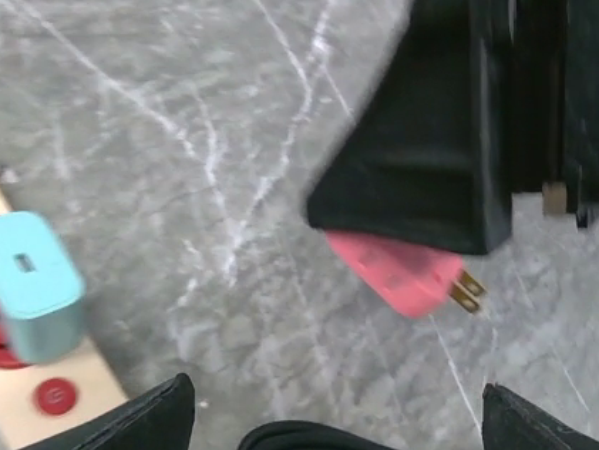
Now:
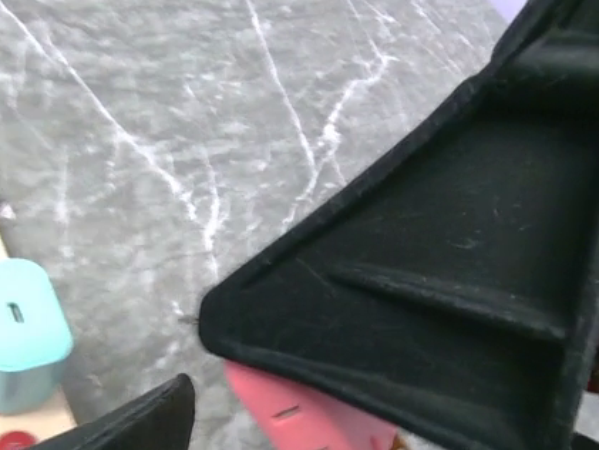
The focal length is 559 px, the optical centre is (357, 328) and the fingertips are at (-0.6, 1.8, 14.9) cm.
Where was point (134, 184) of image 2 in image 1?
[128, 130]
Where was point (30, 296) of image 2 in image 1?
[36, 245]
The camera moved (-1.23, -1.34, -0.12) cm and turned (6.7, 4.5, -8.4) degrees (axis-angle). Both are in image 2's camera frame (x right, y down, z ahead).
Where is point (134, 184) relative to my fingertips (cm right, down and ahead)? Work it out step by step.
Same point in image 1: (128, 130)
Lens distortion: small
Corrected for the turn = (128, 130) rotated by (-6.7, -4.5, 8.4) degrees = (112, 162)
Shift in x = 112 - 134 = -22 px
Pixels from centre = 112 - 357 = -245 px
Depth = (focal length * move right - pixels from centre * move ahead) / shift = (559 * (-1.23) - (-245) * (-0.12)) / (-22) = (-687.57 - 29.4) / (-22) = -716.97 / (-22) = 32.6 cm
Right of the camera = (x - centre x) * depth / focal length = (134 - 357) * 32.6 / 559 = -13.0 cm
Down from the camera = (y - centre y) * depth / focal length = (184 - 328) * 32.6 / 559 = -8.4 cm
From the fingertips = (right, down, depth) - fingertips = (-13.0, -8.4, 32.6) - (-0.6, 1.8, 14.9) = (-12.4, -10.2, 17.7) cm
Between the fingers? no
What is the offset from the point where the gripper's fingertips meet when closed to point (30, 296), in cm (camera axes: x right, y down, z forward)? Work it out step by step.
Same point in image 1: (36, 245)
Lens distortion: small
Corrected for the turn = (36, 245) rotated by (-6.7, -4.5, 8.4) degrees = (-8, 258)
Shift in x = -8 - 30 = -38 px
Pixels from centre = -8 - 357 = -365 px
Depth = (focal length * move right - pixels from centre * move ahead) / shift = (559 * (-1.23) - (-365) * (-0.12)) / (-38) = (-687.57 - 43.8) / (-38) = -731.37 / (-38) = 19.2 cm
Right of the camera = (x - centre x) * depth / focal length = (30 - 357) * 19.2 / 559 = -11.2 cm
Down from the camera = (y - centre y) * depth / focal length = (296 - 328) * 19.2 / 559 = -1.1 cm
From the fingertips = (right, down, depth) - fingertips = (-11.2, -1.1, 19.2) - (-0.6, 1.8, 14.9) = (-10.6, -2.9, 4.3) cm
Between the fingers? no
